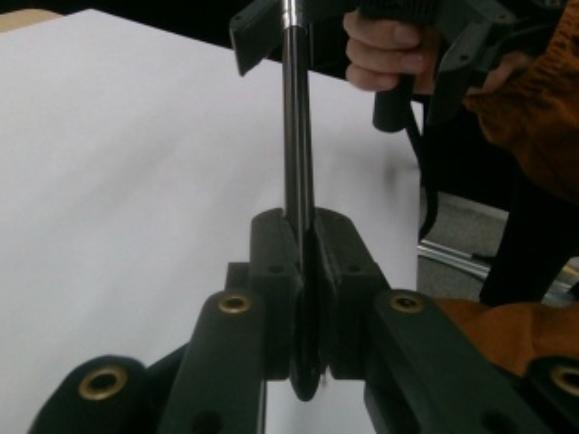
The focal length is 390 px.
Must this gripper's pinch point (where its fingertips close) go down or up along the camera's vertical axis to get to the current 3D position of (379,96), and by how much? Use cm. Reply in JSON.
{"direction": "up", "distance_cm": 9.2}

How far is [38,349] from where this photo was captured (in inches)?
6.88

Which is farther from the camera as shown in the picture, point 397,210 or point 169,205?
point 397,210

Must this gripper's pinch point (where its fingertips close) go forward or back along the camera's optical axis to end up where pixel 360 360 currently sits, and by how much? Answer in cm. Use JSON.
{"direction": "back", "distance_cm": 3.9}

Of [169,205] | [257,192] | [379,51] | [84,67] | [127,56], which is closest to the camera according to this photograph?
[379,51]

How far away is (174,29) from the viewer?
1051 mm

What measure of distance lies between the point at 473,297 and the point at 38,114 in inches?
49.92

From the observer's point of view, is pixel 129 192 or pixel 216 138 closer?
pixel 129 192

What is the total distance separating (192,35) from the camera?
3.412 feet

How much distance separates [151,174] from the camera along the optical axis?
29.3 cm

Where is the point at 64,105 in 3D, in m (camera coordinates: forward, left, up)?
(0.341, 0.205, 0.101)

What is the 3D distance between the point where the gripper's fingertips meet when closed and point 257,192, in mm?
197

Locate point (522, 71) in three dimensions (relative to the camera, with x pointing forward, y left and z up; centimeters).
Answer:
(28.9, -16.4, 10.3)

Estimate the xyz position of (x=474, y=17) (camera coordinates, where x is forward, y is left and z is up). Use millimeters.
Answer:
(171, -78, 85)

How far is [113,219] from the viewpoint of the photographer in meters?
0.249

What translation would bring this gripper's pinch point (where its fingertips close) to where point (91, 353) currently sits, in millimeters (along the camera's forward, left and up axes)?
(66, 96, -58)

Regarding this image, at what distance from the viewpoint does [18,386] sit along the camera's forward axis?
16.1 centimetres

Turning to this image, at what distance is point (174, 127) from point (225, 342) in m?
0.328

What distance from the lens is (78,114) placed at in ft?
1.098

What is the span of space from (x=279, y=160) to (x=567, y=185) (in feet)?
0.761

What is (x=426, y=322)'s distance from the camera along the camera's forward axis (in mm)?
62

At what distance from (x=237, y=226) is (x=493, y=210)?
156.3cm

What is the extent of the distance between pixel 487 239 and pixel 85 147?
149.2 centimetres

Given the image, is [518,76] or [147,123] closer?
[518,76]

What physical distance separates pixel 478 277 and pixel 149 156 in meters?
1.262

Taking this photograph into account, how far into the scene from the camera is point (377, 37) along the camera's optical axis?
0.233 metres

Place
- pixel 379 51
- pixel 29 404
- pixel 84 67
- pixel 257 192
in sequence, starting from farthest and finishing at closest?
pixel 84 67 > pixel 257 192 > pixel 379 51 > pixel 29 404
